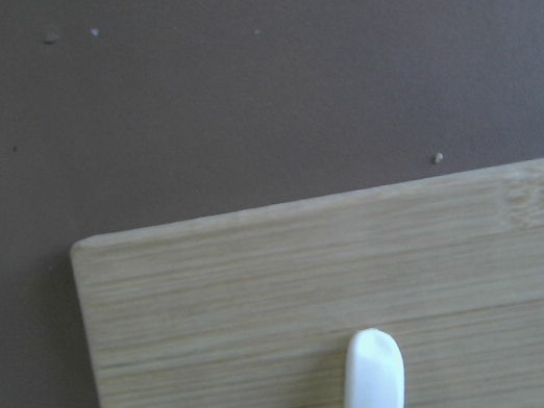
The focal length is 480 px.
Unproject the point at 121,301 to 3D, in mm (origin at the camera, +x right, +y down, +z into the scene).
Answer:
(-47, 31, 154)

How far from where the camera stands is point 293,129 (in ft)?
0.542

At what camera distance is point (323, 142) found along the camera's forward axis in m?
0.165

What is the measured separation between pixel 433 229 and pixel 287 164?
0.173 feet

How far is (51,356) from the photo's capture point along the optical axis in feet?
0.573

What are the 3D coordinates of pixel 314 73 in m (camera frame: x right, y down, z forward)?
(0.014, -0.045, 0.163)

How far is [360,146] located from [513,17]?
0.220 feet

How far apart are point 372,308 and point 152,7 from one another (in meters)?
0.124

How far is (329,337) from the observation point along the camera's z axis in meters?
0.151

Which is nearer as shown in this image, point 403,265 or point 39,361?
point 403,265

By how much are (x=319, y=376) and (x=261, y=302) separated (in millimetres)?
30

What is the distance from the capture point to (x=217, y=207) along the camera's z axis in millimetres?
168

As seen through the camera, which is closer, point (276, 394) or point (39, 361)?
point (276, 394)

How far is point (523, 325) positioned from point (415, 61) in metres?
0.092

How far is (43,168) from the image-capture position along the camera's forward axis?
0.559 feet

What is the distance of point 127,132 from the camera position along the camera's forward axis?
0.551ft

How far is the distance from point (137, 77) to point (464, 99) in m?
0.112

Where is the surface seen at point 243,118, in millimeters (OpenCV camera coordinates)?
(-10, -30, 166)

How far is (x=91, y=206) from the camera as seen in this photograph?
0.170 metres

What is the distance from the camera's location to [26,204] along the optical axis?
0.172m
